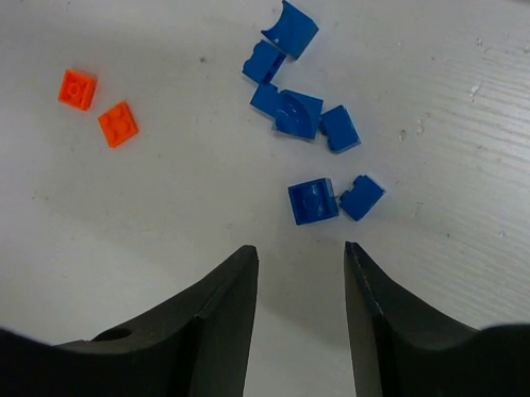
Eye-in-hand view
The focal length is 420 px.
Prompt: Suppose a tracker confused the two and placed the orange brick @ (x=117, y=121) at the tiny blue lego @ (x=311, y=198)'s location. In the image, is its error toward the left or right?
Response: right

Prompt: Suppose the image is cut in two down the middle and only the right piece is saved. Is the orange brick @ (x=117, y=121) in the saved piece?
Response: no

